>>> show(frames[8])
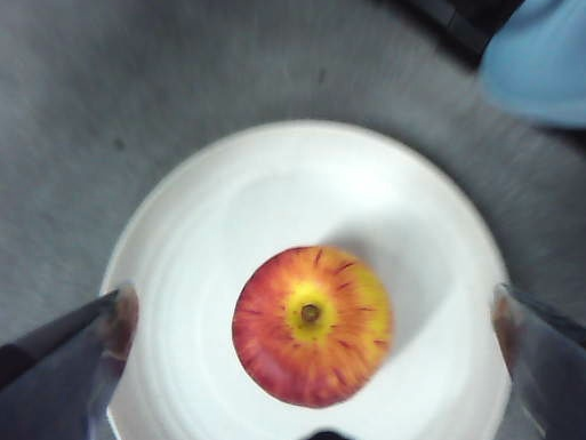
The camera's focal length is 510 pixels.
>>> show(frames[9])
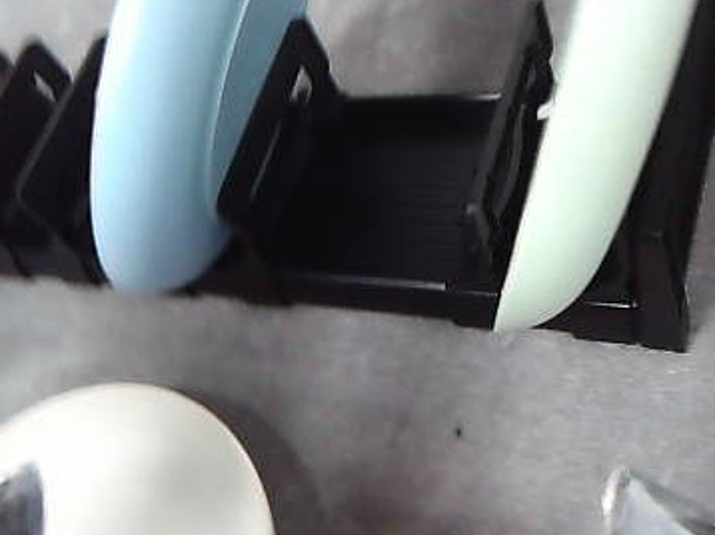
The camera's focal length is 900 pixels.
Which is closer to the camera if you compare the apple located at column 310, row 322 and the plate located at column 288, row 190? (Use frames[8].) The apple.
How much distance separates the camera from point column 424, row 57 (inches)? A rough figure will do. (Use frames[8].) 11 in.
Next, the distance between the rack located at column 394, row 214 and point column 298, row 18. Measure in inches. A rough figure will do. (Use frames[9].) 4 in.
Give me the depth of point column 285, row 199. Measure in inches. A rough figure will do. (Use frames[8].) 11 in.
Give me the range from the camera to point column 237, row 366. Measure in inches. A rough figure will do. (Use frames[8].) 11 in.
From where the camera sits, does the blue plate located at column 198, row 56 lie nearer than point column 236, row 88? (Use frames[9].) Yes.
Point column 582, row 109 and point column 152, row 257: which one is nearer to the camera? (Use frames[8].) Point column 582, row 109.
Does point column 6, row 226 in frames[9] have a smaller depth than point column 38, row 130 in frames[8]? No.
